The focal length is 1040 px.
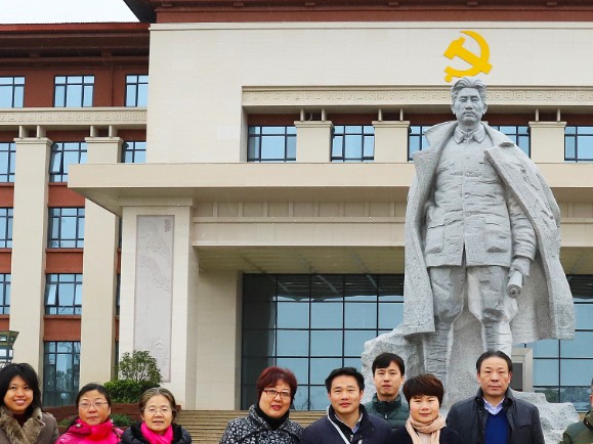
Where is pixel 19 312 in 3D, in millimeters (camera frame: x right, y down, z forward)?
(-10430, 3577, 41951)

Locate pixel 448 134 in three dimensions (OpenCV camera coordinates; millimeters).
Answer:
(1605, -922, 11066)

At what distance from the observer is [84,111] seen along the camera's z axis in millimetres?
42827

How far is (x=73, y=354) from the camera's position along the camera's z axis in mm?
41839

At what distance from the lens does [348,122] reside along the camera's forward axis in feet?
124

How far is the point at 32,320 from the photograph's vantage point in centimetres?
4178

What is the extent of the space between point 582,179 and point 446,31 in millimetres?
8249

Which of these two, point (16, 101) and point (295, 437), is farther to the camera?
point (16, 101)

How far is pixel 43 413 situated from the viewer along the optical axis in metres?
5.97

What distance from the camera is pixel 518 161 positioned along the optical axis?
10.8 metres

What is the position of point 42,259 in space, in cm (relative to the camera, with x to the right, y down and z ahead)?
(-961, 155, 4228)

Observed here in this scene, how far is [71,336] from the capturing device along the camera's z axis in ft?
138

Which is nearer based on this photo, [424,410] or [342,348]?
[424,410]

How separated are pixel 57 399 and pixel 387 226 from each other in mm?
15295

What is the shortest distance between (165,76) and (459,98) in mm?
28490

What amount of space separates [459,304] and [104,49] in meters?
34.3

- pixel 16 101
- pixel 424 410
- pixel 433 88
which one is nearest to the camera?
pixel 424 410

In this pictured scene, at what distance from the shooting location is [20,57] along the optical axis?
4428 centimetres

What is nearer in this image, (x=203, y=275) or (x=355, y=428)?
(x=355, y=428)

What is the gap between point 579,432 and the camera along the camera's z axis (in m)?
5.67

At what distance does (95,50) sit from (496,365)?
39.5 meters

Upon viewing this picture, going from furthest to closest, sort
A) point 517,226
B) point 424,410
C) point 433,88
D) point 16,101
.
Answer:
point 16,101 > point 433,88 > point 517,226 > point 424,410

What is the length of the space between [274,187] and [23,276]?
43.4 ft
